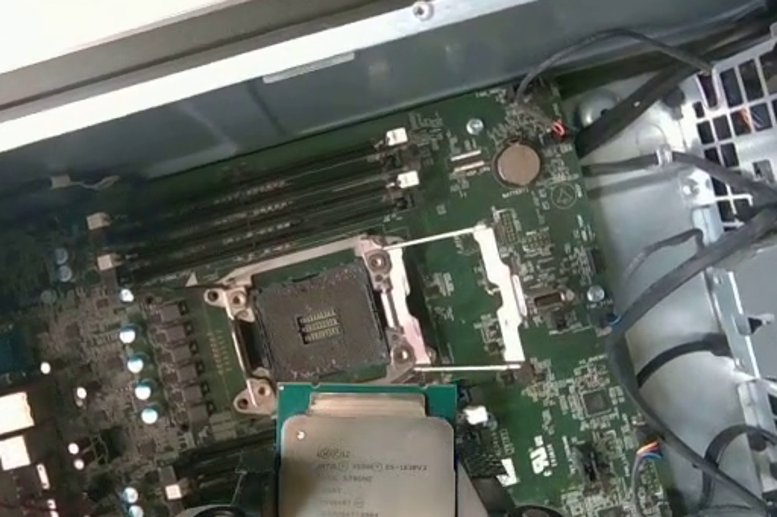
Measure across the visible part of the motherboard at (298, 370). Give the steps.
Real span: about 28.7 cm
Edge pixels: (46, 428), (609, 299)
Apparent span = sqrt((609 - 46)^2 + (428 - 299)^2) = 578 px
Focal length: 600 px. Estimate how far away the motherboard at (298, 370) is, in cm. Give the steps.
Distance = focal length * real span / apparent span = 600 * 28.7 / 578 = 29.8 cm
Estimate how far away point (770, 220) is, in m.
0.224
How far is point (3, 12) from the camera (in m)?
0.328
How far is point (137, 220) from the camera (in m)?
0.301
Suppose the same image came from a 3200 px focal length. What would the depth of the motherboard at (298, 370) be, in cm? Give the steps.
Distance = focal length * real span / apparent span = 3200 * 28.7 / 578 = 158.9 cm
